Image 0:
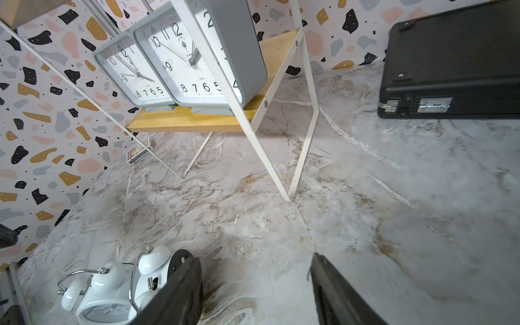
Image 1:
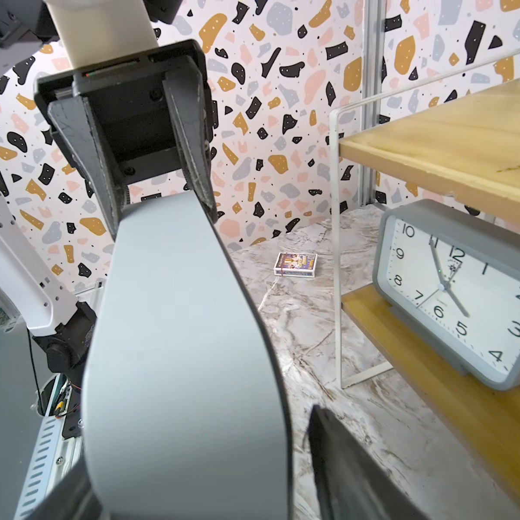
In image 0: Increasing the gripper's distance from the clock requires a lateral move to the right.
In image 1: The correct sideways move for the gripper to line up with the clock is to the right.
